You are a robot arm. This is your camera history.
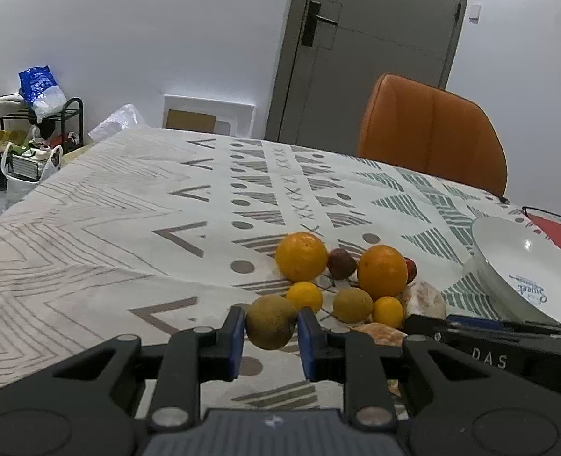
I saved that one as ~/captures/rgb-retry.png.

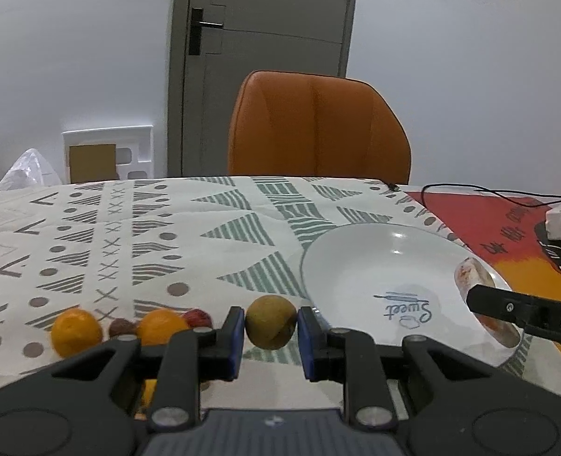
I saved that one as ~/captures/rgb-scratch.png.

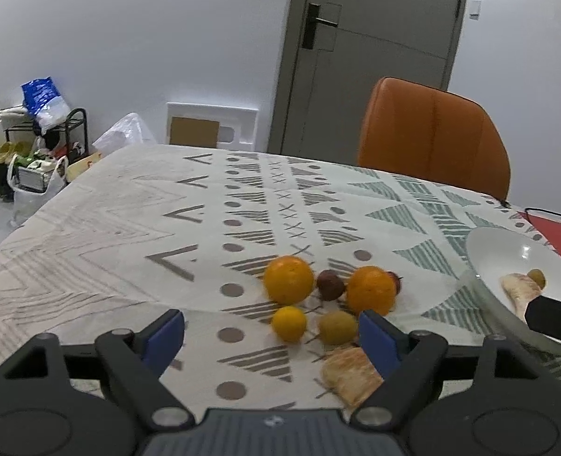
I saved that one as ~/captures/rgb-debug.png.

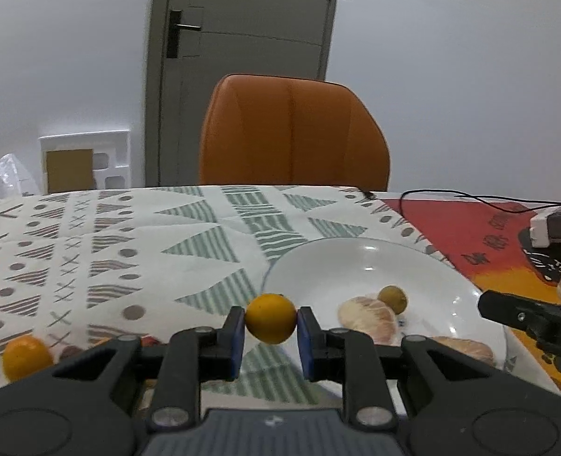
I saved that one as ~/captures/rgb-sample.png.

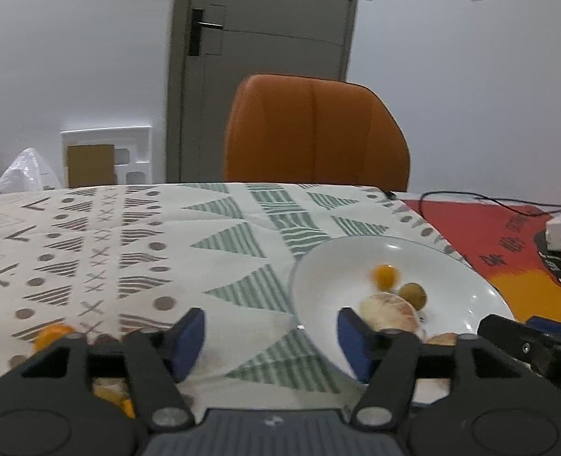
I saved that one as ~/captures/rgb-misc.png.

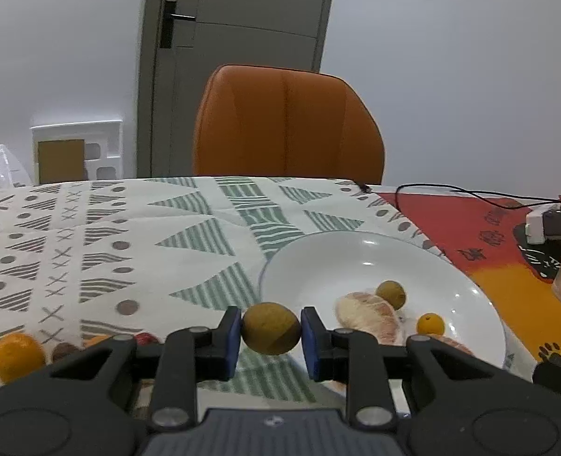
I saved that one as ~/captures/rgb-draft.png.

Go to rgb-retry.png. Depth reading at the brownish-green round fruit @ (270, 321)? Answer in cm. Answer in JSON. {"estimate_cm": 13.8}
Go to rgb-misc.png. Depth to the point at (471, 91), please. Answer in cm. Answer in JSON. {"estimate_cm": 94.3}
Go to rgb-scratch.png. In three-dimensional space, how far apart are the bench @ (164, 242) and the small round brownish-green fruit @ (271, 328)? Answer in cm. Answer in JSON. {"estimate_cm": 24.9}
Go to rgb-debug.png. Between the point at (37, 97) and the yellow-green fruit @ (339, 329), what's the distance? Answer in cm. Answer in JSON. {"estimate_cm": 185.7}
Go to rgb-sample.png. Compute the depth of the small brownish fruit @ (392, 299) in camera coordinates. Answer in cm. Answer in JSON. {"estimate_cm": 28.9}
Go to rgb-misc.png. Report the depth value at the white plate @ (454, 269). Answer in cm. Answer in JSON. {"estimate_cm": 33.0}
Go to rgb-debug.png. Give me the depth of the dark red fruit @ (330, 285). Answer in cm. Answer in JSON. {"estimate_cm": 27.8}
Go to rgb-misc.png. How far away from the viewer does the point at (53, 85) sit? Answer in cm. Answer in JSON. {"estimate_cm": 130.6}
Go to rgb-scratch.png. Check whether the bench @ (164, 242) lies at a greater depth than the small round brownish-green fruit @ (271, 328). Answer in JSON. {"estimate": true}
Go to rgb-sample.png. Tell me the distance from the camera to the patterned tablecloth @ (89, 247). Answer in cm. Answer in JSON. {"estimate_cm": 33.3}
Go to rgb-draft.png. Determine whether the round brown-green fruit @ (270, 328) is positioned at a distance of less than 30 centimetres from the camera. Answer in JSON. {"estimate": true}
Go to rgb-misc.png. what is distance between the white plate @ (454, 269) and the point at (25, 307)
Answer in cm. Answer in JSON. {"estimate_cm": 41.6}
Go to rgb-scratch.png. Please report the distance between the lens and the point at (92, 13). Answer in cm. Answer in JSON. {"estimate_cm": 121.4}
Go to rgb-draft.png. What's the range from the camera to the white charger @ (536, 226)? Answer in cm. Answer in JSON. {"estimate_cm": 49.5}
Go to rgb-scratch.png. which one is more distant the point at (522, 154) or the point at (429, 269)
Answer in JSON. {"estimate": "point at (522, 154)"}
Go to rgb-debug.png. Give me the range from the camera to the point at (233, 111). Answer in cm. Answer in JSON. {"estimate_cm": 166.0}
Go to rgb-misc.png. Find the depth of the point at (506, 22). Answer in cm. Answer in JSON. {"estimate_cm": 72.9}
